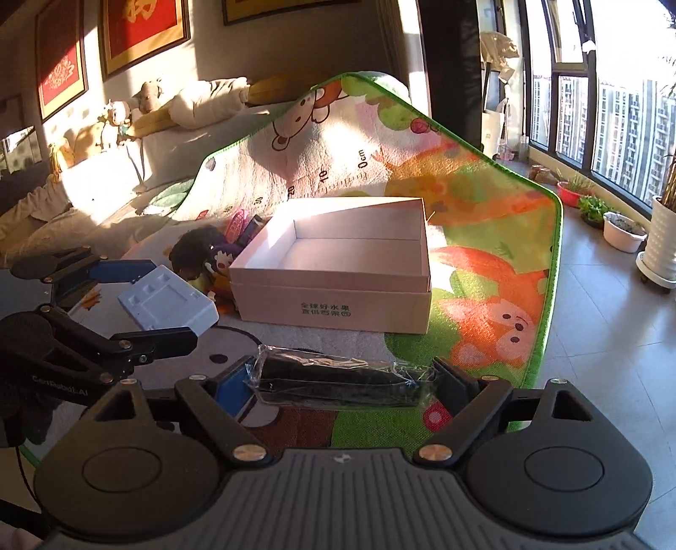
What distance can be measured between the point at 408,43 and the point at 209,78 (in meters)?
1.123

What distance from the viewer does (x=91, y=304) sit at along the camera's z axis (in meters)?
0.374

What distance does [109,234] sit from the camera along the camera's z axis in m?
0.956

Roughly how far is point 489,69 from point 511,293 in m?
1.554

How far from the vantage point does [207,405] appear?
0.073 meters

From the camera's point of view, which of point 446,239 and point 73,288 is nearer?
point 73,288

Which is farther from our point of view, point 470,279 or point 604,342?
point 604,342

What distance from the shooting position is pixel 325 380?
0.391 ft

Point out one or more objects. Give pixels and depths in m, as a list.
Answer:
- cartoon play mat (485, 220): 0.489 m
- sofa (140, 144): 1.330 m

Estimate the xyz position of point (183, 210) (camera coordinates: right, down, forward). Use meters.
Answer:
(-0.522, -0.246, 0.918)

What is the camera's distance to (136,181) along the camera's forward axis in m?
1.441

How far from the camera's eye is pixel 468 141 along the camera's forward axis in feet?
3.876

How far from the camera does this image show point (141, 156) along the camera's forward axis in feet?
4.467

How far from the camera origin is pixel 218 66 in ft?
4.196

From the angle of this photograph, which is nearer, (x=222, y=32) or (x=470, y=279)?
(x=470, y=279)

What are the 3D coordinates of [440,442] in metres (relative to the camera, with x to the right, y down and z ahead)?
(0.021, 0.034, 0.059)

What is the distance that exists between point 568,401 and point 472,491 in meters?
0.049

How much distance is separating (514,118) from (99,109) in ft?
13.433
